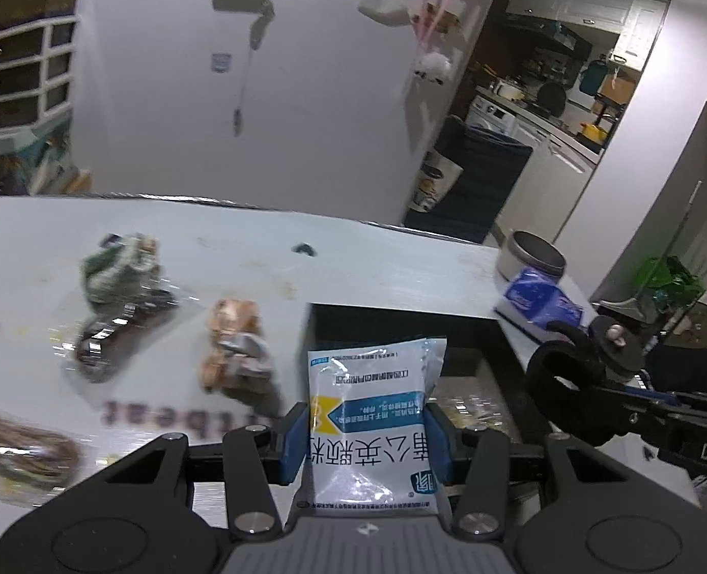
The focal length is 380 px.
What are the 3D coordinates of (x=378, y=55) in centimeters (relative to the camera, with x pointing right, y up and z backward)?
(6.6, 66.3, -93.7)

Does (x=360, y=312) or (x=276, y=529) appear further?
(x=360, y=312)

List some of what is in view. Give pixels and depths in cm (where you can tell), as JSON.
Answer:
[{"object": "bagged dark hair tie", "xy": [112, 328]}, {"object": "bagged brown hair tie", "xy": [16, 443]}, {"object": "green patterned scrunchie", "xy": [115, 268], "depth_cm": 32.1}, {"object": "black box", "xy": [495, 338], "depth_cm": 37.2}, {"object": "white table", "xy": [367, 268], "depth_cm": 50.6}]

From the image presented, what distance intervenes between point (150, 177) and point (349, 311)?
104.4 cm

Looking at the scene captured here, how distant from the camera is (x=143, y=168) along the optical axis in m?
1.033

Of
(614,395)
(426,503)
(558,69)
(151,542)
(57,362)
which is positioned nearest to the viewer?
(151,542)

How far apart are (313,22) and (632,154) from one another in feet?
5.015

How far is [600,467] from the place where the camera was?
0.069 meters

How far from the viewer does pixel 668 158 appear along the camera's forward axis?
1.172 meters

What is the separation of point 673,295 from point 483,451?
6.262 feet

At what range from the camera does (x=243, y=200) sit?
1.172 metres

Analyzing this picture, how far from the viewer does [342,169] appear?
1.166 metres

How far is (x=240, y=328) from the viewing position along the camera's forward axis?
32.9 cm

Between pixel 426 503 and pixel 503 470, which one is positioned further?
pixel 426 503

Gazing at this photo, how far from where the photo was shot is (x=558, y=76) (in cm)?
238.5

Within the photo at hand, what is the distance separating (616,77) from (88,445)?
246.9 cm

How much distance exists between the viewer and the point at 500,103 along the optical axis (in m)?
2.489

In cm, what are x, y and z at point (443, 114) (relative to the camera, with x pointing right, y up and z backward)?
(27.3, 54.6, -108.0)
